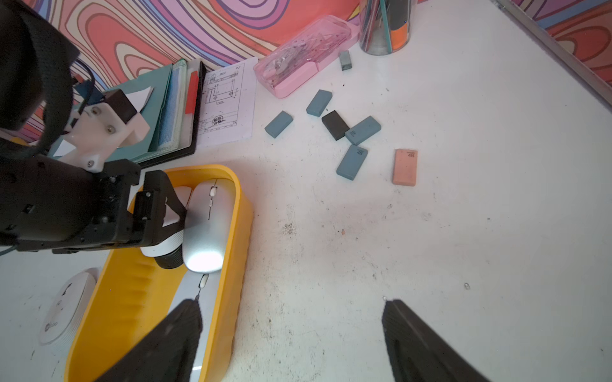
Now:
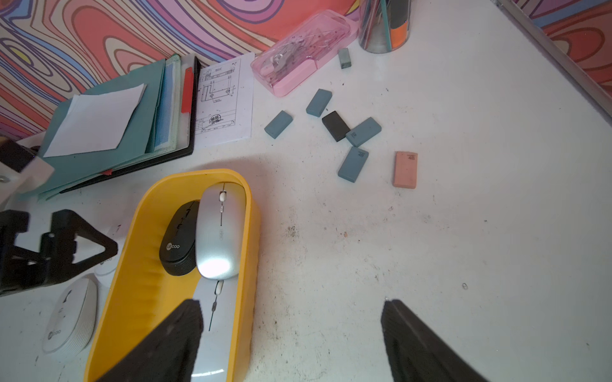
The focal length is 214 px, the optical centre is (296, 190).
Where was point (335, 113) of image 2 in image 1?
[334, 112]
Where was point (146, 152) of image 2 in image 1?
[149, 151]
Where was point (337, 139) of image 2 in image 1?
[336, 138]
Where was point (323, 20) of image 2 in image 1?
[325, 25]
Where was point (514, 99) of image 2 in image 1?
[518, 97]
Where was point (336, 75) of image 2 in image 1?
[337, 77]
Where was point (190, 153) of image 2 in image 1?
[192, 152]
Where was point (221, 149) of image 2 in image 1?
[222, 148]
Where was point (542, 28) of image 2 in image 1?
[546, 29]
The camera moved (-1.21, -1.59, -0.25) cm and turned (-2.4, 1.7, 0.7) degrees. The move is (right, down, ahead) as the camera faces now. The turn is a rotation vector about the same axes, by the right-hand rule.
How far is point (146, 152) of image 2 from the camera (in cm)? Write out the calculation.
In image 1: (149, 151)
Lens distortion: small
Corrected for the turn = (149, 151) rotated by (2.4, -1.7, -0.7) degrees = (138, 143)
Shift in y = 143 - 152 = -9 px, too small to triangulate
Depth by eye ≈ 36.9 cm
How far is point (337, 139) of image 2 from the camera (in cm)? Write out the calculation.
In image 1: (336, 138)
Lens distortion: small
Corrected for the turn = (336, 138) rotated by (2.4, -1.7, -0.7) degrees = (329, 128)
Shift in y = 128 - 139 = -11 px
Pixels from centre = 128 - 190 = -62 px
Depth = (focal length * move down - pixels from centre * move ahead) / shift = (214 * (-1.59) - (-62) * (-0.25)) / (-11) = (-340.26 - 15.5) / (-11) = -355.76 / (-11) = 32.3 cm
